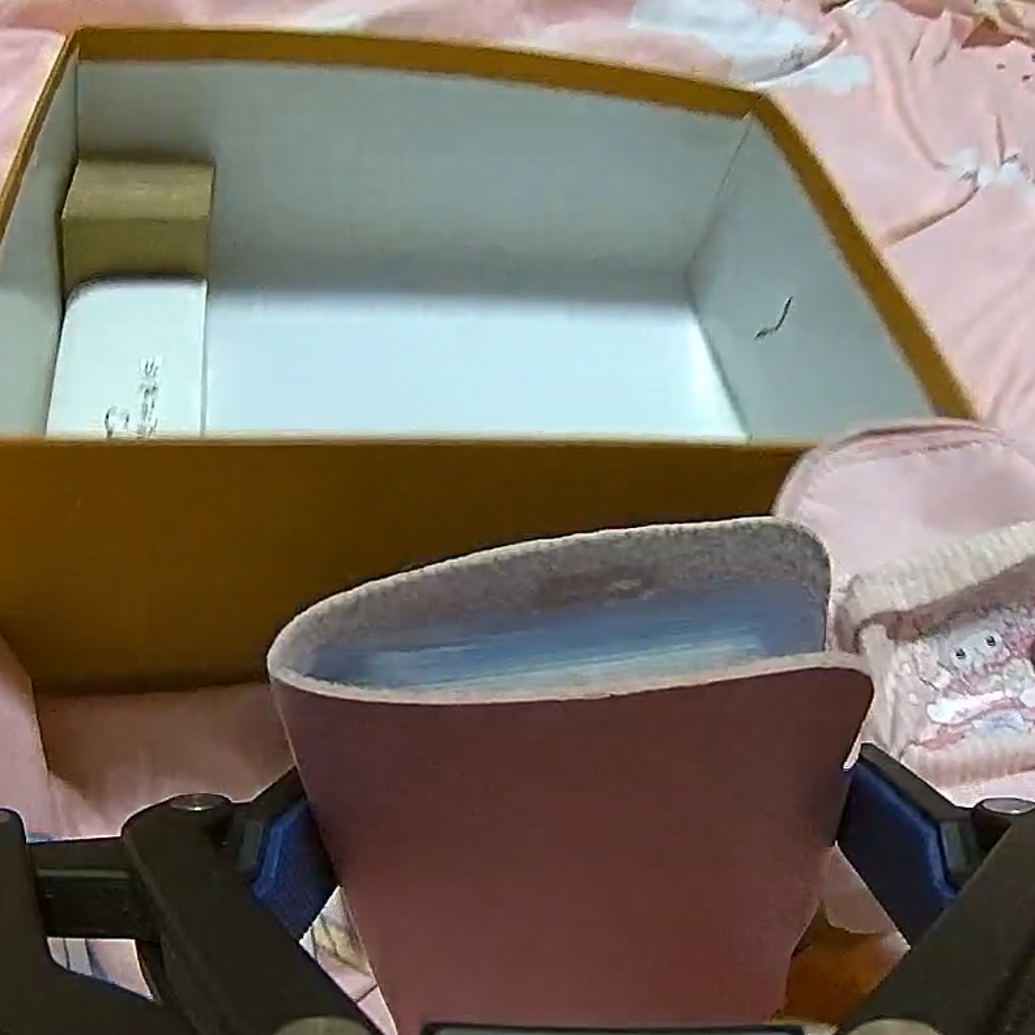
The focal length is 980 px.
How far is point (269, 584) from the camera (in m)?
0.245
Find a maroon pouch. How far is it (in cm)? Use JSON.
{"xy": [571, 830], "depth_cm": 10.7}
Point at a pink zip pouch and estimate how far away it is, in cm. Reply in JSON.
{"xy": [975, 648], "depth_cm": 20.3}
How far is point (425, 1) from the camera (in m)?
0.566
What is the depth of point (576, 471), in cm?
24.1
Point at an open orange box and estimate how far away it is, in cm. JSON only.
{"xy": [295, 545], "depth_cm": 23.6}
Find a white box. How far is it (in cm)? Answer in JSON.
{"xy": [130, 358], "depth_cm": 31.4}
